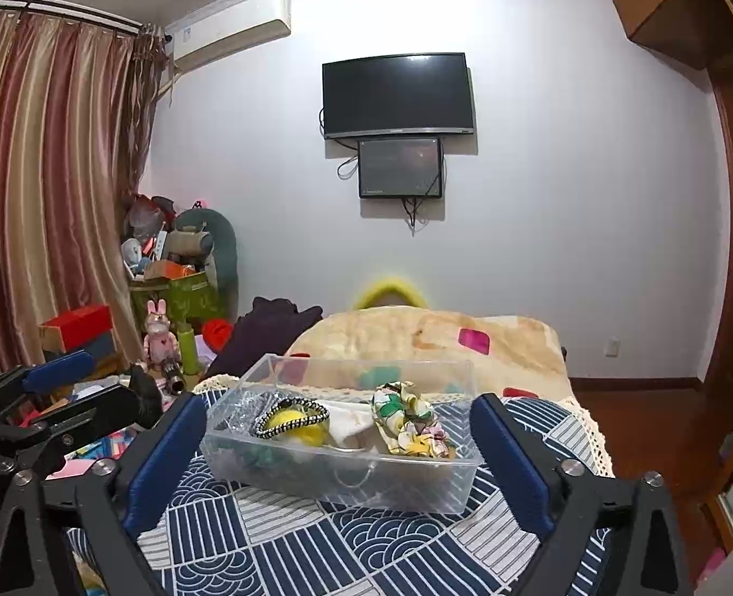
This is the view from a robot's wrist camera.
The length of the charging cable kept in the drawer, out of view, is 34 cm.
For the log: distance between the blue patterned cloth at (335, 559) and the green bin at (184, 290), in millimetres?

1595 millimetres

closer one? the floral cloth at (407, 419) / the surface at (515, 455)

the surface at (515, 455)

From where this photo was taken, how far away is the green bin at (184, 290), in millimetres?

1498 millimetres

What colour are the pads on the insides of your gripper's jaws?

Dark blue

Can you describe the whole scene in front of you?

You are in a room with a pale wall that has two dark screens mounted on it and an air conditioner up to the left. Between your gripper's jaws, a clear plastic box holding small items sits on a blue and white patterned cloth. Striped curtains hang on the left, above a cluttered pile of belongings.

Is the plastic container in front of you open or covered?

It is open at the top, with no lid on it.

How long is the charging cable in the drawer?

34 cm

